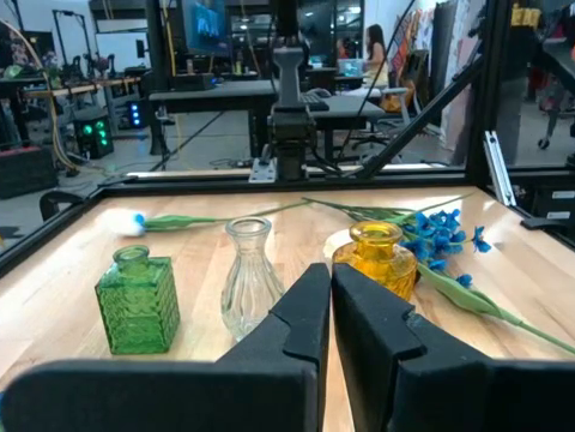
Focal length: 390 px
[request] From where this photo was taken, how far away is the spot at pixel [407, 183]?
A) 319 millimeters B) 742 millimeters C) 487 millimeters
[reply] B) 742 millimeters
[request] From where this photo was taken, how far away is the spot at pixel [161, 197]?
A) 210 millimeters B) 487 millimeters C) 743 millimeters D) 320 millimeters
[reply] C) 743 millimeters
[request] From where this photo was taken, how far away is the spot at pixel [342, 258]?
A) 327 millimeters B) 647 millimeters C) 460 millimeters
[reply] A) 327 millimeters
